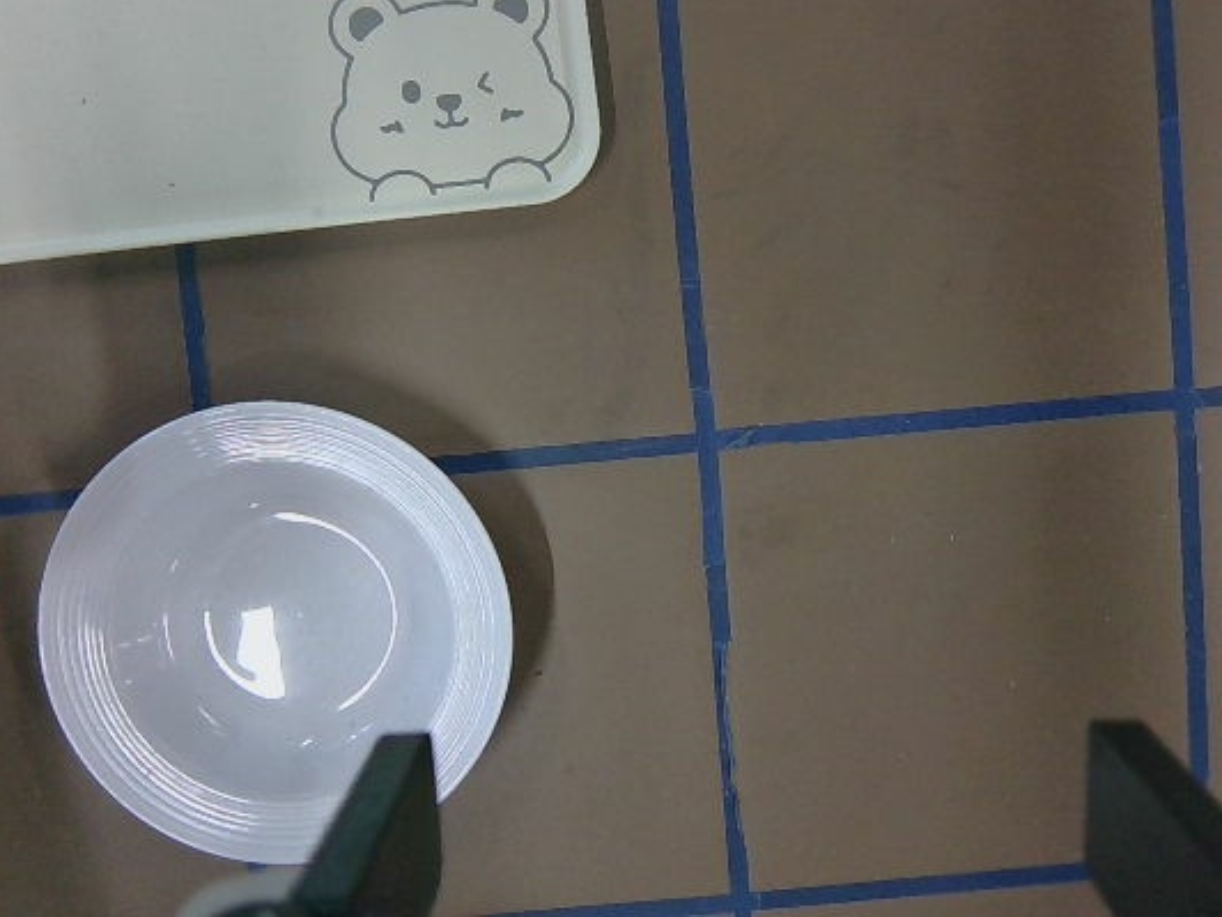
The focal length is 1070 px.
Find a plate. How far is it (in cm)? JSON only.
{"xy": [274, 594], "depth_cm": 52.9}
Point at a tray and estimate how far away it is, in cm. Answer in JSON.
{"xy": [219, 26], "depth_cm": 50.9}
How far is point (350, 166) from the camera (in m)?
0.515
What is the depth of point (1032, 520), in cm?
53.5
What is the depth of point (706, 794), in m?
0.546
